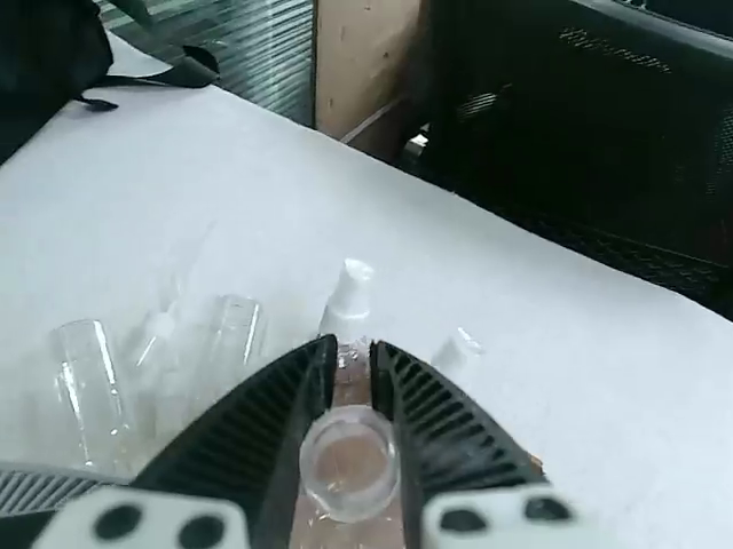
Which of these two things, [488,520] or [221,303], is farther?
[221,303]

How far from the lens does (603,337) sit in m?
0.44

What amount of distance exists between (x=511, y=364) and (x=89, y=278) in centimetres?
33.3

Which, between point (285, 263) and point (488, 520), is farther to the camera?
point (285, 263)

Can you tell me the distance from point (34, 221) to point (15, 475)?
33.8 cm

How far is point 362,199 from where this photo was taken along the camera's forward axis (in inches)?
20.19

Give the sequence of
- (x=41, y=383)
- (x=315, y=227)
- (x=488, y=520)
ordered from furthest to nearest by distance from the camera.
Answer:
(x=315, y=227) > (x=41, y=383) > (x=488, y=520)

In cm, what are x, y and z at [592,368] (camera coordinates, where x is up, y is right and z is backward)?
(-7.6, 17.4, -41.6)

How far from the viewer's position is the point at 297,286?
1.390 feet

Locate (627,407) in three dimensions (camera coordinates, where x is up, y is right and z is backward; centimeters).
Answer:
(-10.2, 19.2, -39.6)

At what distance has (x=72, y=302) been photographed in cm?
38.3

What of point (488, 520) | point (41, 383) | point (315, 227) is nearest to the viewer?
point (488, 520)

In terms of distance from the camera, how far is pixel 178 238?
1.441ft

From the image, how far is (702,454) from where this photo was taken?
0.38 meters

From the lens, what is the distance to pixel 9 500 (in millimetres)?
151

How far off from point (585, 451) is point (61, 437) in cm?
34.6

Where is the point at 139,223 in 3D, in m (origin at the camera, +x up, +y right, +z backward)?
(0.044, -0.202, -0.443)

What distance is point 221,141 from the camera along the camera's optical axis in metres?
0.54

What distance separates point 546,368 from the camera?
0.41 meters

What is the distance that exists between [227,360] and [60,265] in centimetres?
15.8

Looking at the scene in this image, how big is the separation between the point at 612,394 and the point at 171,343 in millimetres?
335

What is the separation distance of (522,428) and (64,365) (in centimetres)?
31.9

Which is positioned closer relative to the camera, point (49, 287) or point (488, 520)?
point (488, 520)
